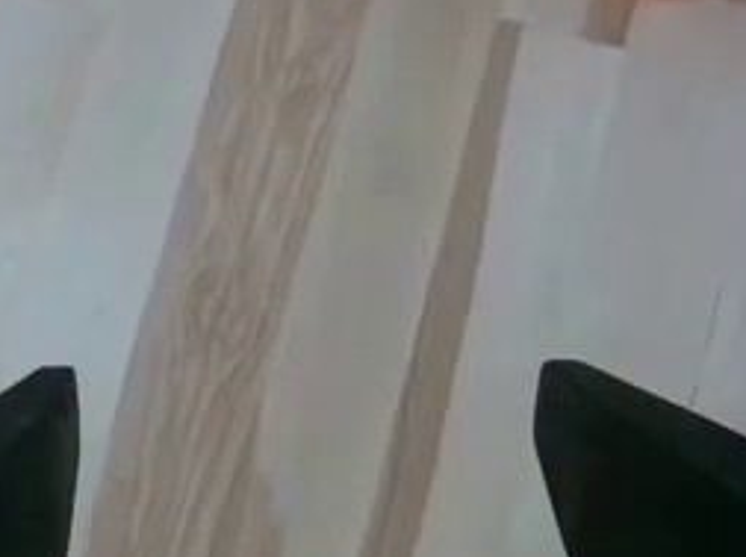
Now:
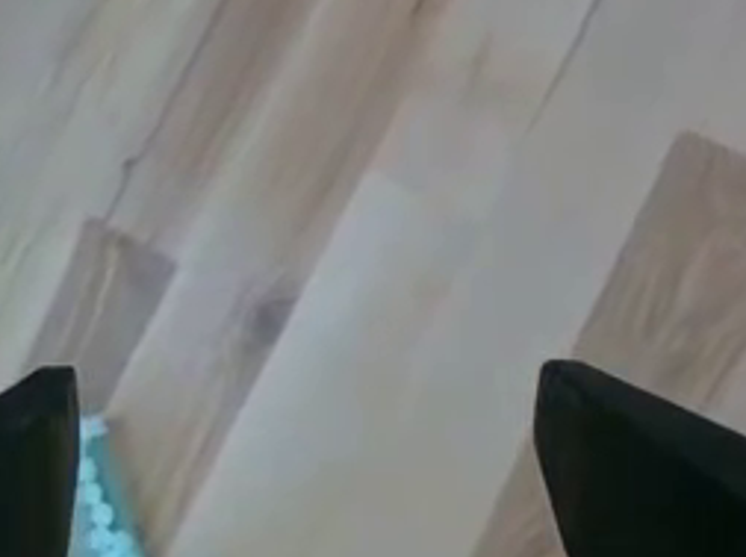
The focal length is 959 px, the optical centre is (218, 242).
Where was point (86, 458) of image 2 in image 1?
out of view
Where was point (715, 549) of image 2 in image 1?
on the gripper
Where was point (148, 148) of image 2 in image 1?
out of view
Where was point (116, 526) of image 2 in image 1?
out of view
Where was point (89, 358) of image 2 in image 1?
out of view
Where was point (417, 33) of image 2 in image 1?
out of view
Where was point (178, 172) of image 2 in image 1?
out of view
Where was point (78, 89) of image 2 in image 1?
out of view
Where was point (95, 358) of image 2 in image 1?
out of view
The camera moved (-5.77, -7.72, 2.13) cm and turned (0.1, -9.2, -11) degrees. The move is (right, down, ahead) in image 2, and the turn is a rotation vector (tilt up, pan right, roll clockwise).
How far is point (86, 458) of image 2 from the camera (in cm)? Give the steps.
Same point in image 1: out of view, so can't triangulate
Depth ≈ 32.5 cm
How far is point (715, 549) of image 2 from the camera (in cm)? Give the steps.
Same point in image 1: it moves with the camera, so can't triangulate
Depth ≈ 7.3 cm
